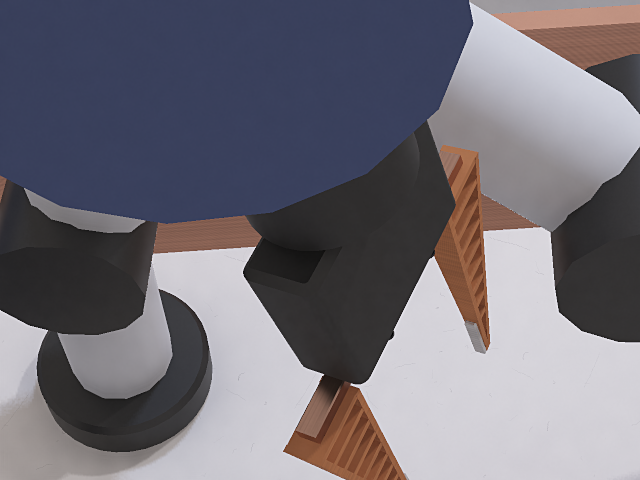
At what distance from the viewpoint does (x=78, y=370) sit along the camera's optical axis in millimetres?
770

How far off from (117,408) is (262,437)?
0.344ft

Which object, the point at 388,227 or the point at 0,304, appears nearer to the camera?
the point at 388,227

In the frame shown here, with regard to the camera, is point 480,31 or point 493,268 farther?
point 493,268

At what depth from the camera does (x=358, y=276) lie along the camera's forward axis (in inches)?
13.60

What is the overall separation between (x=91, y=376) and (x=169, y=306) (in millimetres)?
90

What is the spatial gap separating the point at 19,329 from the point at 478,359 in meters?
0.349

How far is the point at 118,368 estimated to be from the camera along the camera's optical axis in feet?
2.470

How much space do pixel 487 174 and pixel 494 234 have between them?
411 millimetres

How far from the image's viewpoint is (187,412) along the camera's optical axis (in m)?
0.797

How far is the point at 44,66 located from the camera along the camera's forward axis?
21.7 cm

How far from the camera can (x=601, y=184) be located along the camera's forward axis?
496mm

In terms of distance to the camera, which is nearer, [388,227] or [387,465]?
[388,227]

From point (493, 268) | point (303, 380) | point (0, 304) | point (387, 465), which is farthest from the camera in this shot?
point (493, 268)

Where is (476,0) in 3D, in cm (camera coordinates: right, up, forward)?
(33.3, 51.0, 240.3)

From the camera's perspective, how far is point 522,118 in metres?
0.486

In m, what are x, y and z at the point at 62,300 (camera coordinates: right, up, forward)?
(-0.149, -0.035, 0.655)

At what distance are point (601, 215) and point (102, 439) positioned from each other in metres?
0.428

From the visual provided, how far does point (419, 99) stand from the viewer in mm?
236

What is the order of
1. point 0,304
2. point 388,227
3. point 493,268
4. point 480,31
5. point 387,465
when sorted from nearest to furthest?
point 388,227 < point 387,465 < point 480,31 < point 0,304 < point 493,268

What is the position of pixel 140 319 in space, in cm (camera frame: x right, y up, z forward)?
(-11.5, -5.1, 72.7)

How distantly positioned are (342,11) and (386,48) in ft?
0.046

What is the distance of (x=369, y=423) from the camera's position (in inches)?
15.56
